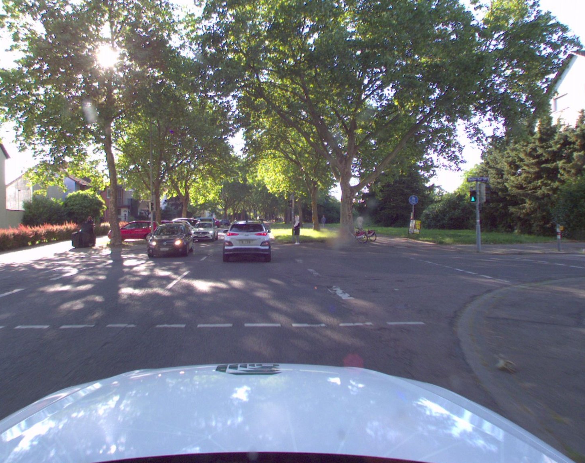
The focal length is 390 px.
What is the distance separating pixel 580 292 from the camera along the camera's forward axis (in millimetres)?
8944

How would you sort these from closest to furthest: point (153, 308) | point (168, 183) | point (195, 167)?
point (153, 308)
point (195, 167)
point (168, 183)

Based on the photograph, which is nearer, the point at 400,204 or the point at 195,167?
the point at 195,167

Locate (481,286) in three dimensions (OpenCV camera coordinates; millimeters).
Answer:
(4214, 1214, 9603)

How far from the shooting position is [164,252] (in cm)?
1608

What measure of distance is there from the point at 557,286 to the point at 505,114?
1391cm

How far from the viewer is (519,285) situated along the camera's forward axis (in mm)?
9952

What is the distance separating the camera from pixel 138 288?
874 centimetres

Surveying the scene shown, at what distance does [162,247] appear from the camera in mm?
15957

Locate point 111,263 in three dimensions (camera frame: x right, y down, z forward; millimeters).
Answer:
(-6953, 1213, 14079)

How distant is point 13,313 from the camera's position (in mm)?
6279

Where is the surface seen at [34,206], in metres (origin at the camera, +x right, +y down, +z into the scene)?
(-24.35, -2.27, 33.48)

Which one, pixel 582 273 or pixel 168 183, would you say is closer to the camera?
pixel 582 273

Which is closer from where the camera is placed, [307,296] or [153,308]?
[153,308]

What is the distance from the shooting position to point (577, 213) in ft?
79.6

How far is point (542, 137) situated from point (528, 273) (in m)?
22.6

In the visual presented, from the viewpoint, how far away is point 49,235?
25.4 meters

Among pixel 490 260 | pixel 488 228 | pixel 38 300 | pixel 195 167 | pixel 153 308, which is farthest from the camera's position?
pixel 195 167

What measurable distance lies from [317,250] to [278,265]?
21.9ft

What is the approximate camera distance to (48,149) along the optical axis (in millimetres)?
21304

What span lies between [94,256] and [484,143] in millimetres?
24213

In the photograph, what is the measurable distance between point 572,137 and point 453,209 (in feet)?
54.6

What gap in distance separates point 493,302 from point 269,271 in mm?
6043
